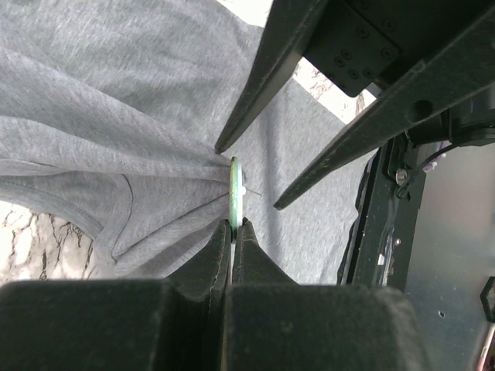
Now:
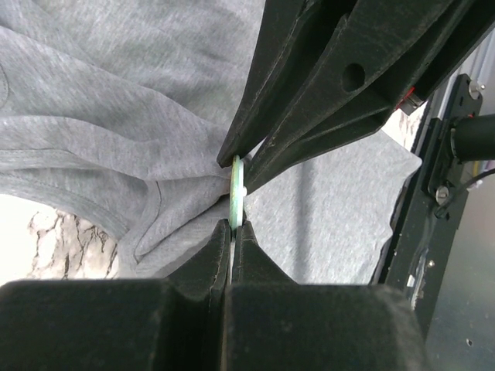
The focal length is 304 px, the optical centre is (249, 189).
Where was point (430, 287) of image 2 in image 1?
[399, 264]
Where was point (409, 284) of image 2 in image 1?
[380, 263]
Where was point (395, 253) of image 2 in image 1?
[364, 234]
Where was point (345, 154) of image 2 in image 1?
[307, 144]
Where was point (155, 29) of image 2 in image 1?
[116, 33]
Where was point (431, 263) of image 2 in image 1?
[398, 242]
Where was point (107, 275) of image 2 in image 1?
[85, 269]
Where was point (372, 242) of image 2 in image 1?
[340, 224]
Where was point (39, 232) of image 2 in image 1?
[14, 230]
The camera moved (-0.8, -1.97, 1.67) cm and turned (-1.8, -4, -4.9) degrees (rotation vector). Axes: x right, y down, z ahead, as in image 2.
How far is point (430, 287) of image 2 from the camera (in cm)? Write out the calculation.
In image 1: (399, 264)
Lens distortion: small
With the camera's turn undone = (399, 264) rotated by (1.8, 4, 4.9) degrees = (418, 270)
Parallax in y = 270 - 287 = -17 px
Pixels from centre = 270 - 189 = 81 px
Depth = (focal length × move down - pixels from centre × move ahead) / parallax = (304 × (-1.97) - 81 × 1.67) / (-17) = (-598.88 - 135.27) / (-17) = -734.15 / (-17) = 43.2 cm
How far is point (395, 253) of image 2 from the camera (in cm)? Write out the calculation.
In image 1: (364, 234)
Lens distortion: small
With the camera's turn undone = (364, 234) rotated by (1.8, 4, 4.9) degrees = (384, 236)
Parallax in y = 236 - 253 = -17 px
Pixels from centre = 236 - 189 = 47 px
Depth = (focal length × move down - pixels from centre × move ahead) / parallax = (304 × (-1.97) - 47 × 1.67) / (-17) = (-598.88 - 78.49) / (-17) = -677.37 / (-17) = 39.8 cm
